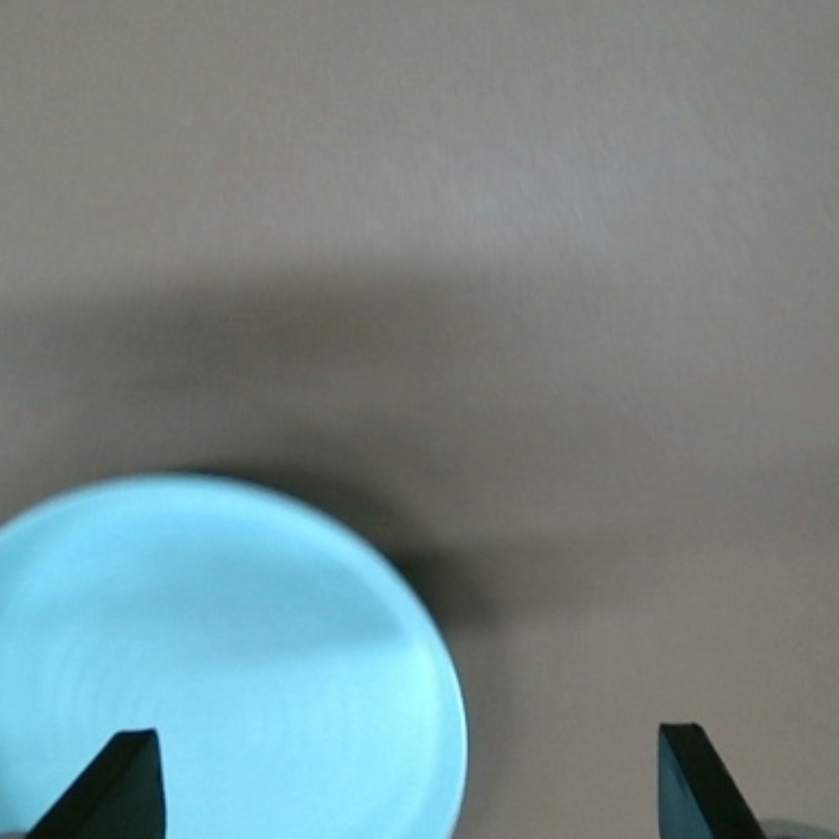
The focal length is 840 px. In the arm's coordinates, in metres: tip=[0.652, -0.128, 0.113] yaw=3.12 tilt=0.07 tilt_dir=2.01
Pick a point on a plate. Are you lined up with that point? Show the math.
Plate: at (203, 607)
Spot straight below the gripper: (419, 543)
Error right in the picture ≈ -0.074 m
Error up in the picture ≈ -0.021 m
Picture right, in the arm's axes = (cos(yaw), sin(yaw)) = (cos(3.12), sin(3.12)) = (-1.000, 0.022)
Picture up, in the arm's axes = (-sin(yaw), cos(yaw)) = (-0.022, -1.000)
Move = error right × picture right + error up × picture up = -0.074 × (-1.000, 0.022) + (-0.021) × (-0.022, -1.000) = (0.074, 0.019) m
Target = tip + move = (0.652, -0.128) + (0.074, 0.019) = (0.726, -0.109) m
Length of the move = √(0.074² + 0.019²) = 0.076 m
Lined up (within 0.02 m)? 0.076 ≥ 0.02, so no
